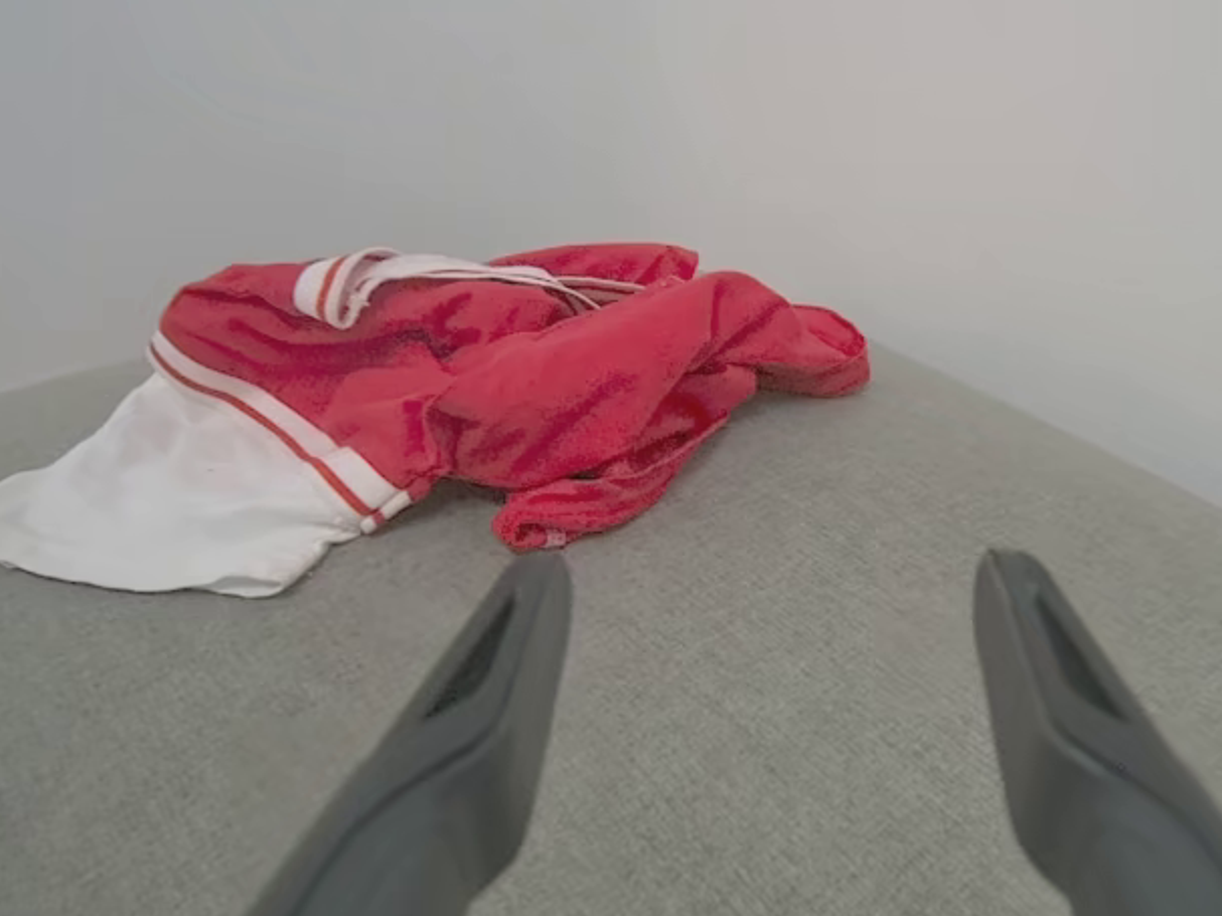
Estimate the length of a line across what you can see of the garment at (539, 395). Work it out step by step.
Actual span ~ 31.6 cm
Edge pixels: (69, 452), (865, 356)
Span in the image = sqrt((865 - 69)**2 + (452 - 356)**2) = 802 px
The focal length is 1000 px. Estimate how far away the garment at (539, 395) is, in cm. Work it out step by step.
Depth = focal length * actual span / span in the image = 1000 * 31.6 / 802 = 39.4 cm
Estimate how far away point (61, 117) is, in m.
0.757
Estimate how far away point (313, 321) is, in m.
0.379
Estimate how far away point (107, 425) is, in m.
0.384
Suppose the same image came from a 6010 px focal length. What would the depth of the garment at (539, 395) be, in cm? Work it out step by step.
Depth = focal length * actual span / span in the image = 6010 * 31.6 / 802 = 236.8 cm
